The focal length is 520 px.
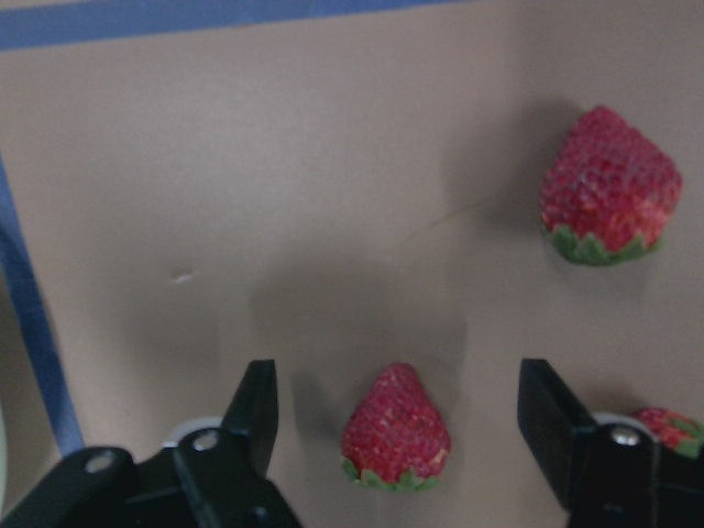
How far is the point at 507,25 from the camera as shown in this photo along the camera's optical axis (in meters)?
0.13

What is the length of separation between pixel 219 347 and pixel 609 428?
0.365 feet

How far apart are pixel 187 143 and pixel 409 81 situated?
2.47 inches

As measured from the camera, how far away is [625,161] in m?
0.12

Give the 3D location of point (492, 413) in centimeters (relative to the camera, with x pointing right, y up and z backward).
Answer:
(4.3, -5.0, -16.8)

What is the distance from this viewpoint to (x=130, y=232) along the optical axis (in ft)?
0.49

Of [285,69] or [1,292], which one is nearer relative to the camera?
[285,69]

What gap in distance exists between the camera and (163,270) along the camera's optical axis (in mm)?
154

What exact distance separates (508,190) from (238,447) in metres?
0.10

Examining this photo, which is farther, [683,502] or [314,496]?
[314,496]

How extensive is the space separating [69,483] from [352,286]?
86mm

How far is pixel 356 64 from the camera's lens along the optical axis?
0.442 feet

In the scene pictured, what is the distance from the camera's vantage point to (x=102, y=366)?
16.5 cm

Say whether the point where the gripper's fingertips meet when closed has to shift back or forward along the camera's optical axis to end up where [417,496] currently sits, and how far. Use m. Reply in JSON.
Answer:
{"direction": "forward", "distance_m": 0.021}

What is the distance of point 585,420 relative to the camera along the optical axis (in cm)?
11.4

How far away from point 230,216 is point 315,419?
0.238 ft

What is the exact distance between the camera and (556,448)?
0.405ft

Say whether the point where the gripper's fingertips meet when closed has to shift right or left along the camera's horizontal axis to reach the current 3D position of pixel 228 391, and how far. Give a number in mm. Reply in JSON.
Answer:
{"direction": "left", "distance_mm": 54}

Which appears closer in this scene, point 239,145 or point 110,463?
point 110,463

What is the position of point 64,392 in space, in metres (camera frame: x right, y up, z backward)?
(-0.097, -0.043, -0.167)

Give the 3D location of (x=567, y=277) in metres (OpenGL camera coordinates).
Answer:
(0.061, -0.005, -0.152)

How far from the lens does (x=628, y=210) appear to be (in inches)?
4.59

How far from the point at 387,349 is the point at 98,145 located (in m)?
0.10

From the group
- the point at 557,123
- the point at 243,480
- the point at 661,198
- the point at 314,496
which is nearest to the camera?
the point at 243,480

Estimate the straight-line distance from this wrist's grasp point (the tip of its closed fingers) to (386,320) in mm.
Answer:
21

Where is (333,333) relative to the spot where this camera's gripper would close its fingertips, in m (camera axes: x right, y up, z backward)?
(-0.020, 0.016, -0.001)

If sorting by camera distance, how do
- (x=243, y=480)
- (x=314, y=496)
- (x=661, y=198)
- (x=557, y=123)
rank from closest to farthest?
(x=243, y=480) < (x=661, y=198) < (x=557, y=123) < (x=314, y=496)
